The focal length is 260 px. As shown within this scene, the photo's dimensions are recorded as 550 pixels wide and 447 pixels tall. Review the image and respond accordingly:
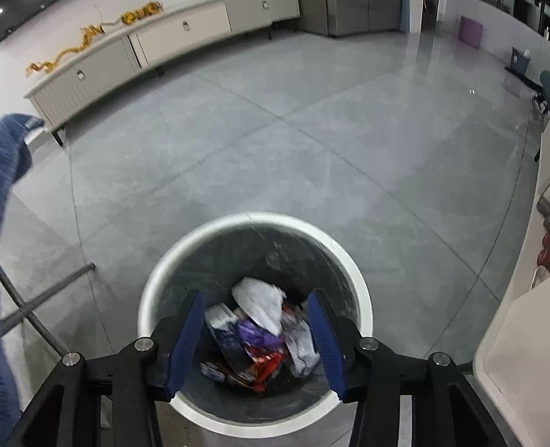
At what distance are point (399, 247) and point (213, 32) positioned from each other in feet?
4.951

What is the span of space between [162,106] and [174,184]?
58.4cm

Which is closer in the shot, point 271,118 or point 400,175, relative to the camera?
point 400,175

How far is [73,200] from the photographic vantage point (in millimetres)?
751

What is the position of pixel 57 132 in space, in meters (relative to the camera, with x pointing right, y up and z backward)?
(-1.252, 0.548, -1.020)

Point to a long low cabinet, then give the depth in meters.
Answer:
(160, 44), 1.059 meters

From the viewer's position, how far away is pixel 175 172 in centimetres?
75.6

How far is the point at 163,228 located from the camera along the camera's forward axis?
0.639 metres

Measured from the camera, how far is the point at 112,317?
50.3 centimetres

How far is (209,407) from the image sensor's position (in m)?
0.208

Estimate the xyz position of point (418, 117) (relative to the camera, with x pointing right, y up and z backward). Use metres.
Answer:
(0.580, 0.420, -0.846)

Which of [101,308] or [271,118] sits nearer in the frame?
[101,308]

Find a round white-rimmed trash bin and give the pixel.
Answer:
(160,273)

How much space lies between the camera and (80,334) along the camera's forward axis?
47.3 centimetres

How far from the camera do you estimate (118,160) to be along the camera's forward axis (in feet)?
2.762

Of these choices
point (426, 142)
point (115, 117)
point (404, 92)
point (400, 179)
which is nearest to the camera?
point (400, 179)

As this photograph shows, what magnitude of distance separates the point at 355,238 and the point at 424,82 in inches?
42.76

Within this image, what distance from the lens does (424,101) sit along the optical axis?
92.1 cm

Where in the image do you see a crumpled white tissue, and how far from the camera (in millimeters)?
[258,304], 344 millimeters

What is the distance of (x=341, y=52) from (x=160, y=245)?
143.5 centimetres
